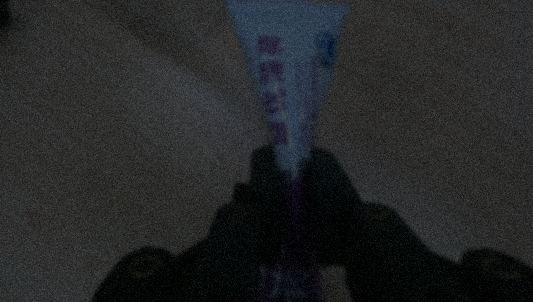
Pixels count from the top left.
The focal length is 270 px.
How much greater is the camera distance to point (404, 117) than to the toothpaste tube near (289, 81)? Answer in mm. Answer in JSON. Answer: {"answer_mm": 94}
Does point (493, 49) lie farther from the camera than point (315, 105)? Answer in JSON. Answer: {"answer": true}
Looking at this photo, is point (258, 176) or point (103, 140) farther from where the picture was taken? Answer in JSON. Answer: {"answer": "point (103, 140)"}
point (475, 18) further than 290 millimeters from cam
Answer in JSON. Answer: {"answer": false}
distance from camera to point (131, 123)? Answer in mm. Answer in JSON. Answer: {"answer_mm": 190}
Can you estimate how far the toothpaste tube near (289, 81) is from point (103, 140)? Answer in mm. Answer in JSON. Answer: {"answer_mm": 160}
